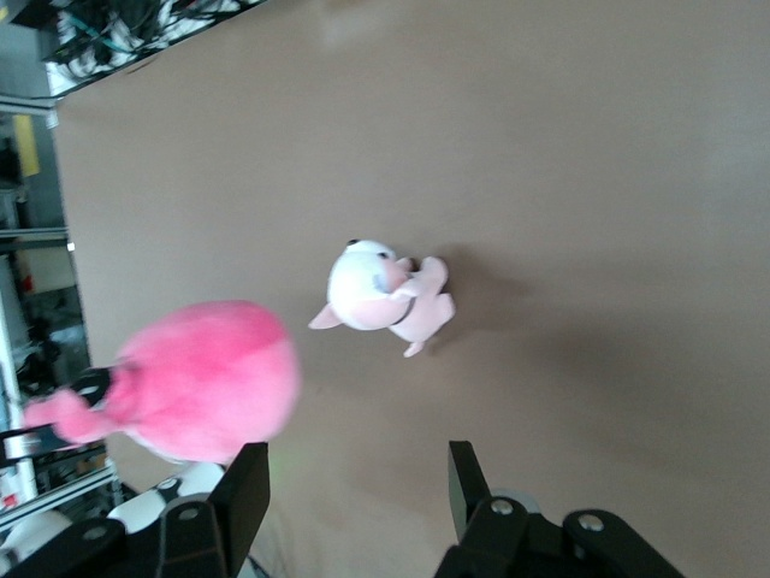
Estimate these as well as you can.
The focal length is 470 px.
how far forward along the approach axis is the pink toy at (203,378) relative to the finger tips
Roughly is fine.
27 centimetres.
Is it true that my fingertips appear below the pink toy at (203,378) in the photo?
Yes.
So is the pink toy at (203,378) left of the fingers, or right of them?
Left.
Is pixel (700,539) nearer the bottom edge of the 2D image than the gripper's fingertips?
Yes.
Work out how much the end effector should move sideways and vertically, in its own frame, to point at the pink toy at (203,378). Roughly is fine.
16 centimetres to the left, then 5 centimetres down.
